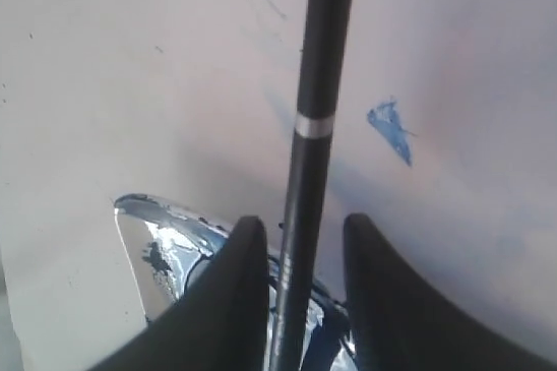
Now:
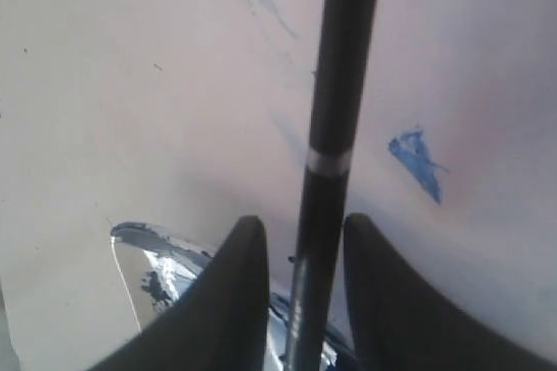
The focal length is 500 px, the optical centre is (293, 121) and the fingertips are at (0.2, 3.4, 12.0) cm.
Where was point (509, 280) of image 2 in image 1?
[469, 233]
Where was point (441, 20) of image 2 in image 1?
[411, 3]
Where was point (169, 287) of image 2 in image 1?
[168, 256]
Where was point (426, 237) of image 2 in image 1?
[399, 197]
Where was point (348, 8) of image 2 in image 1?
out of view
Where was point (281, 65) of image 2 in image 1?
[271, 44]
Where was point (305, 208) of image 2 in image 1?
[293, 174]
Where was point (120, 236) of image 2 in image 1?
[123, 207]
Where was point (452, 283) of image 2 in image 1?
[421, 238]
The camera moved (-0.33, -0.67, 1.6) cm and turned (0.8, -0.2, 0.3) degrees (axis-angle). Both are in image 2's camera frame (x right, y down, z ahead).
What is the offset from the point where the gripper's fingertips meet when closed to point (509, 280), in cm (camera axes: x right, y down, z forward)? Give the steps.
In image 1: (469, 233)
Lens distortion: small
Without the rotation = (469, 233) rotated by (-0.8, 0.2, -0.3) degrees = (472, 240)
Shift in y = 240 - 280 = -40 px
Pixels from centre = 240 - 121 = 119 px
Depth = (focal length · move down - pixels from centre · move ahead) / shift = (500 · (-0.67) - 119 · 1.6) / (-40) = (-335 - 190.4) / (-40) = -525.4 / (-40) = 13.1 cm
Right of the camera = (x - centre x) · depth / focal length = (509 - 293) · 13.1 / 500 = 5.7 cm
Down from the camera = (y - centre y) · depth / focal length = (280 - 121) · 13.1 / 500 = 4.2 cm
Offset = (right, down, depth) - fingertips = (5.7, 4.2, 13.1) - (0.2, 3.4, 12.0) = (5.5, 0.8, 1.1) cm
Is that point where the fingertips would close? no
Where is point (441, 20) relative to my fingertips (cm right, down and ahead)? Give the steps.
In image 1: (411, 3)
Lens distortion: small
Without the rotation = (411, 3) rotated by (-0.8, 0.2, -0.3) degrees = (412, 10)
Shift in x = 412 - 441 = -29 px
Pixels from centre = 412 - 293 = 119 px
Depth = (focal length · move right - pixels from centre · move ahead) / shift = (500 · (-0.33) - 119 · 1.6) / (-29) = (-165 - 190.4) / (-29) = -355.4 / (-29) = 12.3 cm
Right of the camera = (x - centre x) · depth / focal length = (441 - 293) · 12.3 / 500 = 3.6 cm
Down from the camera = (y - centre y) · depth / focal length = (20 - 121) · 12.3 / 500 = -2.5 cm
Offset = (right, down, depth) - fingertips = (3.6, -2.5, 12.3) - (0.2, 3.4, 12.0) = (3.4, -5.9, 0.3) cm
Is that point where the fingertips would close? no
